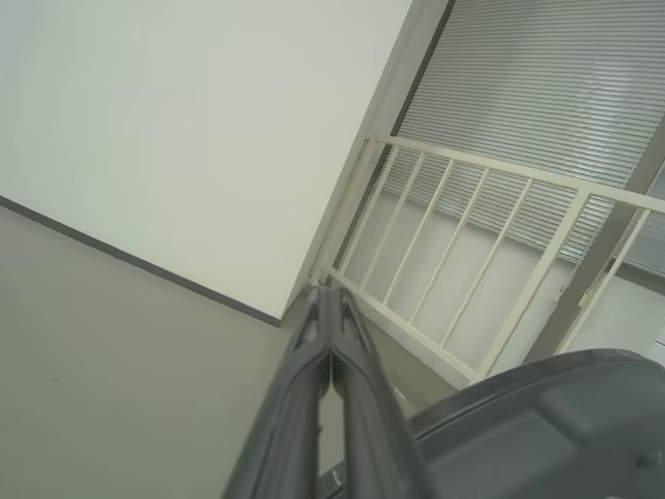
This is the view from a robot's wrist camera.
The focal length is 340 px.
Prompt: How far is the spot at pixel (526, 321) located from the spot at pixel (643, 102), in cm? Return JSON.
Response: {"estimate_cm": 81.5}

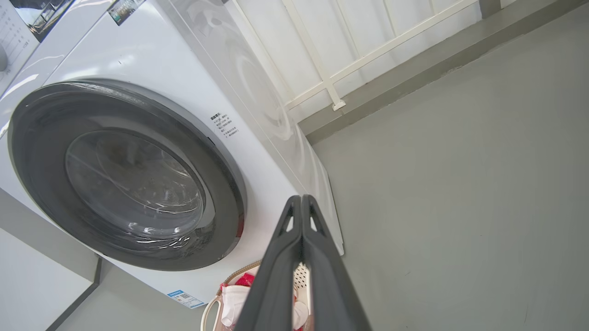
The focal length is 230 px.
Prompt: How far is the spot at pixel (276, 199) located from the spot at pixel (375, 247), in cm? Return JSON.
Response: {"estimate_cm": 32.3}

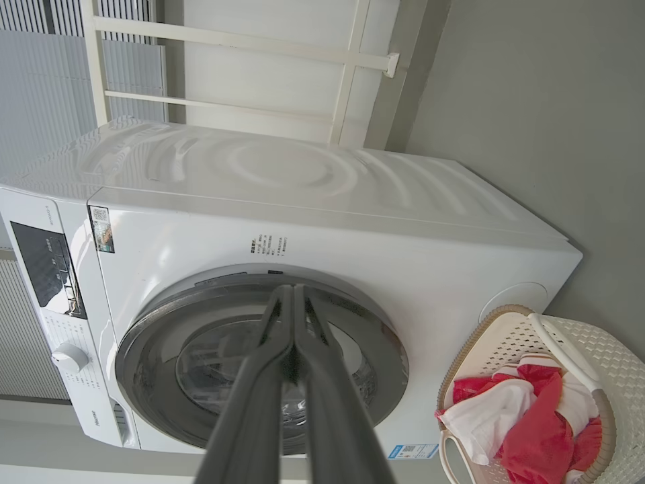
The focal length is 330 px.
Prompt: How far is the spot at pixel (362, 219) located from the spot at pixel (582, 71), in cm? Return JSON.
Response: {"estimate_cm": 45.3}

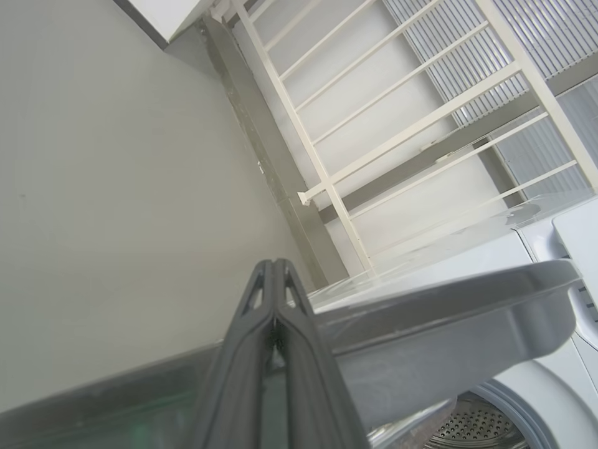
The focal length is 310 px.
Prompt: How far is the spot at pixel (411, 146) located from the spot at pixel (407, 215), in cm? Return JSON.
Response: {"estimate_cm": 25.7}

